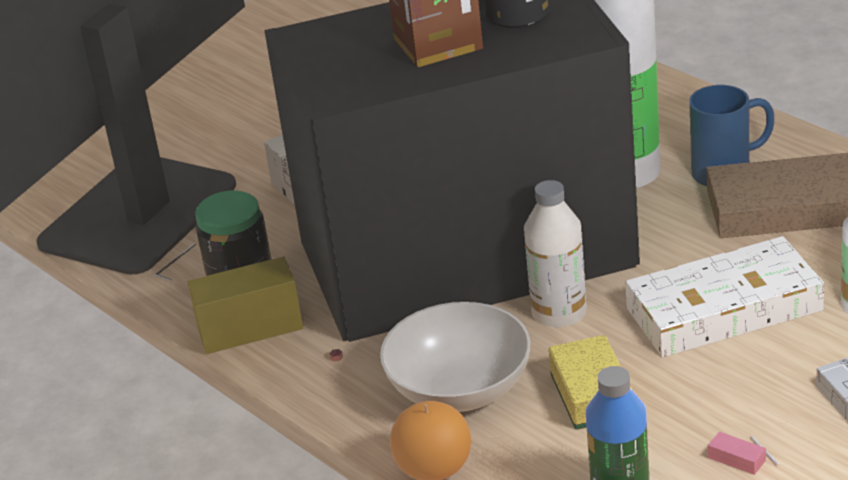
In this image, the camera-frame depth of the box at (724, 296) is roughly 2.00 m.
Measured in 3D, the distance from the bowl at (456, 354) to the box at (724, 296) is 0.29 m.
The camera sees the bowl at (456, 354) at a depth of 2.01 m.
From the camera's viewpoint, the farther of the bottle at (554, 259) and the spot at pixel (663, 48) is the spot at pixel (663, 48).
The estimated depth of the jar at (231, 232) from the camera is 2.10 m.
